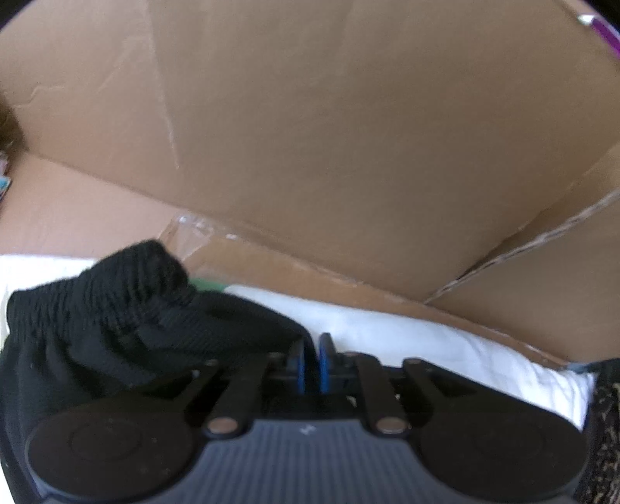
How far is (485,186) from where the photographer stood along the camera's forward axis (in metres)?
0.108

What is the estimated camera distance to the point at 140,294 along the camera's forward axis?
141 millimetres

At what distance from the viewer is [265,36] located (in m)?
0.084

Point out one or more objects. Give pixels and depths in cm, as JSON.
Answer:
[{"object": "bunched elastic waistband", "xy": [116, 287], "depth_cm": 13.6}, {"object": "cardboard panel", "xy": [349, 136], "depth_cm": 11.5}]

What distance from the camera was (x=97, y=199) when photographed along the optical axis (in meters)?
0.212

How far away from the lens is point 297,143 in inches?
5.15

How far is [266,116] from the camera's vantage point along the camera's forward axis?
0.122 meters

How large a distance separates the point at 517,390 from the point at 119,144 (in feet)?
1.238

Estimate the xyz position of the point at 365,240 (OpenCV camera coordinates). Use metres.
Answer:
(0.032, -0.018, 0.177)

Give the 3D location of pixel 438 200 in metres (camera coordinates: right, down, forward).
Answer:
(0.060, -0.033, 0.127)

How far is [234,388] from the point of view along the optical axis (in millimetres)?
74

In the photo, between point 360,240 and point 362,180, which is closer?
point 362,180

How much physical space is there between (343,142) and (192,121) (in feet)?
0.278

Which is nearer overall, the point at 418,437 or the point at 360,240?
the point at 418,437

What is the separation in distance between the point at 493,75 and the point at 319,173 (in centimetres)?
9.8

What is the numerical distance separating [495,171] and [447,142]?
0.025 metres

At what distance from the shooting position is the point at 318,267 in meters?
0.227

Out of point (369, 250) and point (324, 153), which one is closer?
point (324, 153)
